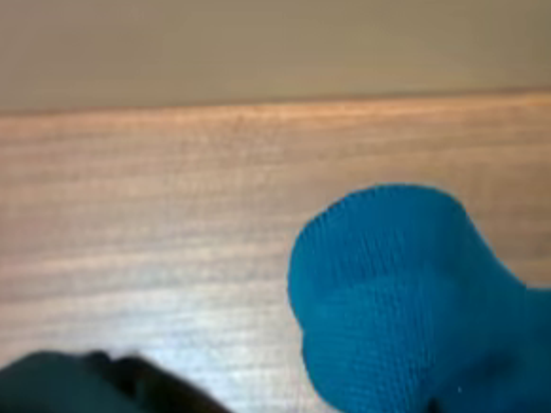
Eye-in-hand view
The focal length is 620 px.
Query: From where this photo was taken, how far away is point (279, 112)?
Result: Point (279, 112) sits about 37.2 centimetres away.
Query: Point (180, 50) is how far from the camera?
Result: I'd estimate 33.2 centimetres.
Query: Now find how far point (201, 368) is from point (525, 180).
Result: My estimate is 19.9 centimetres.
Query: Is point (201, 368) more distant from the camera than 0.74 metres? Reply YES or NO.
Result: NO
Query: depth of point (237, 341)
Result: Looks like 33.6 centimetres.
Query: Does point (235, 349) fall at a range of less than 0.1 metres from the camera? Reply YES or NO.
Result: NO
